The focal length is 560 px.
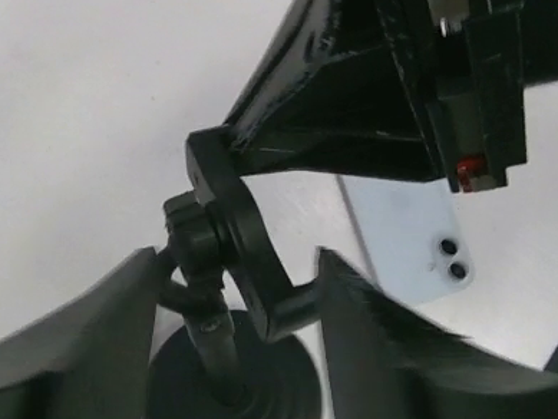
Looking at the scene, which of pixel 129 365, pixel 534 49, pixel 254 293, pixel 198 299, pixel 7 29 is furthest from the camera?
pixel 7 29

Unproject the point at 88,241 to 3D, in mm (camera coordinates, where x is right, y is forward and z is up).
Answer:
(-133, 384, -22)

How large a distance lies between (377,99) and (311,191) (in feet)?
0.809

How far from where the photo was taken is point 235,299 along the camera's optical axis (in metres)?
0.385

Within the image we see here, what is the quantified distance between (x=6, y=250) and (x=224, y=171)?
9.79 inches

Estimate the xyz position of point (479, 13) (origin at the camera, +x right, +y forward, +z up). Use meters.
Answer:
(0.038, 0.109, 0.038)

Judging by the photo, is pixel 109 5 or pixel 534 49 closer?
pixel 534 49

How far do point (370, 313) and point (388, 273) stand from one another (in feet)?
1.046

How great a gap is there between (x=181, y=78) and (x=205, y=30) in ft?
0.146

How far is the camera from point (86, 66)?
41.1cm

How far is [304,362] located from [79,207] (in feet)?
0.615

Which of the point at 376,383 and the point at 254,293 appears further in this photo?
the point at 254,293

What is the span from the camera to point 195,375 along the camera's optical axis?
0.362 meters

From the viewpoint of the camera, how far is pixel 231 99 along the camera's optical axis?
421mm

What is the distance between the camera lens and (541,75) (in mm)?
138

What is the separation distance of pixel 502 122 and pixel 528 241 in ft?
1.052

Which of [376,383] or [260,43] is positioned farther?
[260,43]

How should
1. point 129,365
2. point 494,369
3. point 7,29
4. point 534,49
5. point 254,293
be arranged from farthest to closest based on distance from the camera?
point 7,29
point 254,293
point 534,49
point 129,365
point 494,369

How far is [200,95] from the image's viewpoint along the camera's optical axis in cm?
41.9

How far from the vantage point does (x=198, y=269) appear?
0.189 metres

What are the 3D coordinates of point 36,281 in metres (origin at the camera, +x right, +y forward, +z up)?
(-0.165, 0.373, -0.049)

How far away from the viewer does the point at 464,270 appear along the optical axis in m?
0.419

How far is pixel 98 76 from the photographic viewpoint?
41.0 cm
